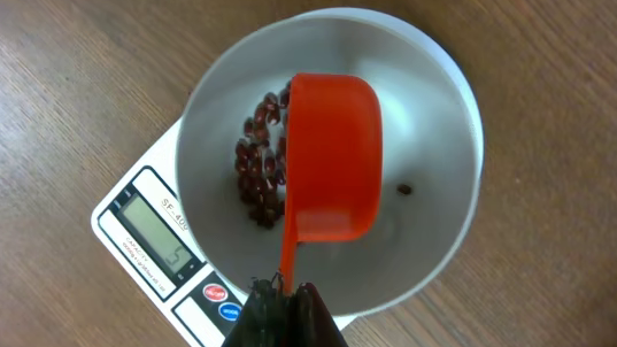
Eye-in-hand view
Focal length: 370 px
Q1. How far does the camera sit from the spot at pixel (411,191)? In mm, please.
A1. 185 mm.

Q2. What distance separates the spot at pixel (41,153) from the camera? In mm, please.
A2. 247 mm.

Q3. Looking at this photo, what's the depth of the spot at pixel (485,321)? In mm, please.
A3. 230 mm.

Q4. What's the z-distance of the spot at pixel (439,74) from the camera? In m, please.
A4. 0.144 m.

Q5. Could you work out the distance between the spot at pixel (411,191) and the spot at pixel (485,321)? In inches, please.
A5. 4.2 in.

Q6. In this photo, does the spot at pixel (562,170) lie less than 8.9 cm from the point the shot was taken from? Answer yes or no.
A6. No.

